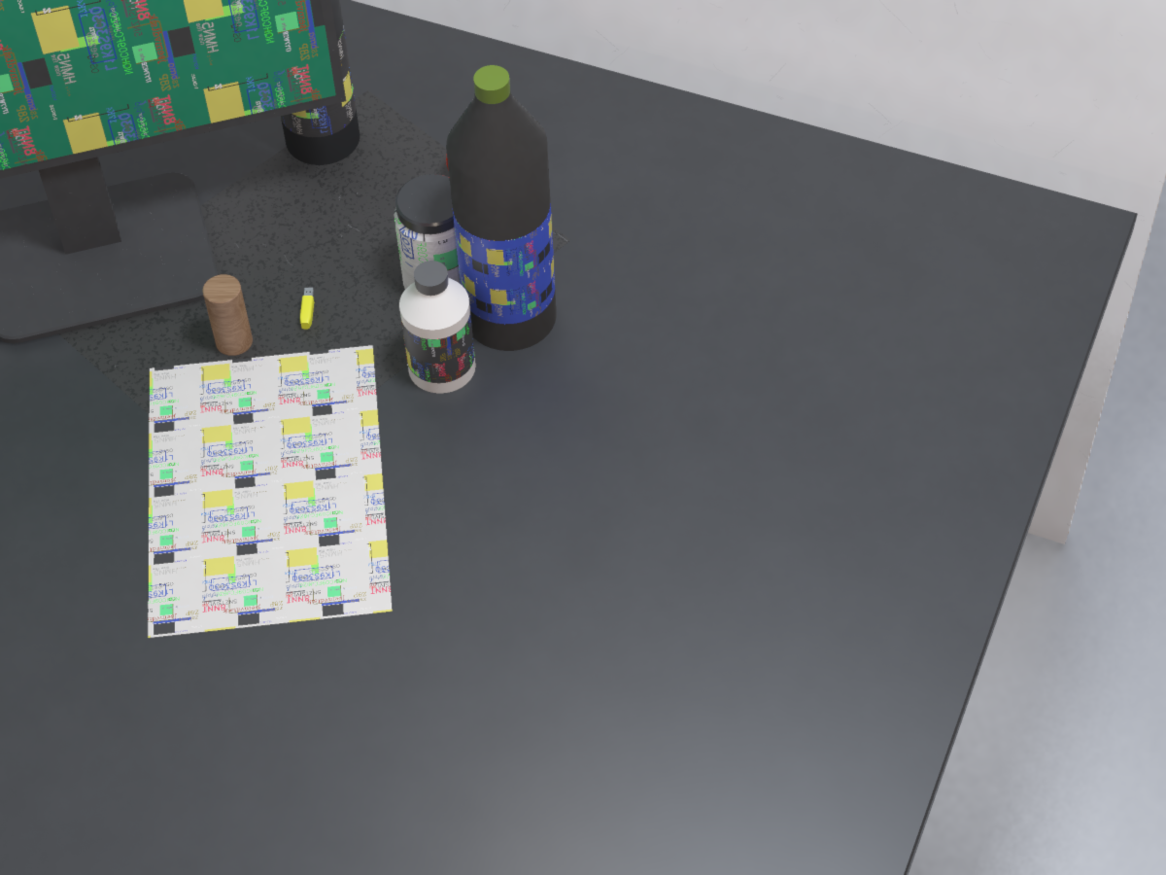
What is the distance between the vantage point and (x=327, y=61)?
2031mm

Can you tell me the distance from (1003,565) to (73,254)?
0.937 m

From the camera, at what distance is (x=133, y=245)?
7.044 feet

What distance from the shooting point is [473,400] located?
6.682ft

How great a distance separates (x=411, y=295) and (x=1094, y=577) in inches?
46.80

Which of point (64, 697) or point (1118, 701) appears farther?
point (1118, 701)

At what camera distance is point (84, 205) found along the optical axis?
2.098 m

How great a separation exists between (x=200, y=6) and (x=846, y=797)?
2.893ft

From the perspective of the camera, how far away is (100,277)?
2.123 m

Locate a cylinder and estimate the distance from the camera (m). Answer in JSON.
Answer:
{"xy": [227, 314], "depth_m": 2.026}

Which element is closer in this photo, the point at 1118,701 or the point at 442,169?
the point at 442,169

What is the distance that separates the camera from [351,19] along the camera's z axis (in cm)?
234.4

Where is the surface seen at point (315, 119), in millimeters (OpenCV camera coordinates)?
(-263, -313, 2166)

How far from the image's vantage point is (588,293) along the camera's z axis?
2.110m

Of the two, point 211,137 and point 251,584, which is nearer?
point 251,584

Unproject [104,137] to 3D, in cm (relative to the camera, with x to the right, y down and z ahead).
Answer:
(-44.0, -27.6, 202.5)

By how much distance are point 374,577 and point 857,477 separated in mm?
440

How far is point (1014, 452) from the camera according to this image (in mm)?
1986
